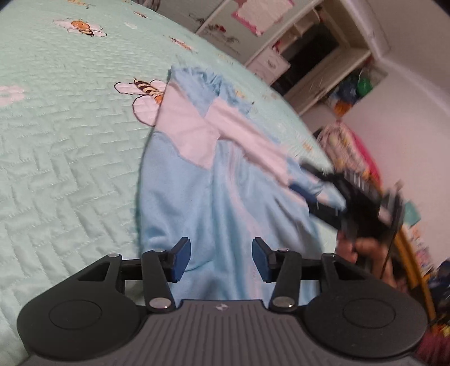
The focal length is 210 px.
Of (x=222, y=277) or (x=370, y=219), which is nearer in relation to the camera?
(x=222, y=277)

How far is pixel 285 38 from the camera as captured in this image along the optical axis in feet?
6.724

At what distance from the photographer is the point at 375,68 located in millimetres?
1968

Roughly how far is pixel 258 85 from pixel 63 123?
3.784 ft

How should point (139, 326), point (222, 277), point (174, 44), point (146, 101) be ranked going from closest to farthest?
point (139, 326) < point (222, 277) < point (146, 101) < point (174, 44)

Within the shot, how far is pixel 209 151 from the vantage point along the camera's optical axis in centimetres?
27.9

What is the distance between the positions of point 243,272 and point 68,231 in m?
0.149

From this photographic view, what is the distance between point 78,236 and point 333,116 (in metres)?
2.993

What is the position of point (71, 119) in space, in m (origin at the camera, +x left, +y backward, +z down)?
(0.154, -0.165, -0.074)

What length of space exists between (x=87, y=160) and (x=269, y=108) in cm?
86.2

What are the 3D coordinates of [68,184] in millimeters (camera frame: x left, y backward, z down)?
(121, -134, -5)

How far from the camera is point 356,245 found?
0.758 feet

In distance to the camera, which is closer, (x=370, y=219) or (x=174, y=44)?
(x=370, y=219)

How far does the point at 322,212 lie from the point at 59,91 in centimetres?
39.9

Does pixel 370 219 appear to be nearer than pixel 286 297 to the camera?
No

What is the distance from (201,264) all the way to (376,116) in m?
2.717

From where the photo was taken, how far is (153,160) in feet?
0.676

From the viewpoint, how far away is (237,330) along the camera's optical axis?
0.050m

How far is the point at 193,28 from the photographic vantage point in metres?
1.667

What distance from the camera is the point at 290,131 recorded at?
34.34 inches

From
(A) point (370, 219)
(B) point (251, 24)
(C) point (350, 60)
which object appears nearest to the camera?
(A) point (370, 219)

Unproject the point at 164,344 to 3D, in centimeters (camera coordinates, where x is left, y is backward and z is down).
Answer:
(1.6, -4.5, 4.3)

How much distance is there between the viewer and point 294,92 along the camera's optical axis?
2.926 metres
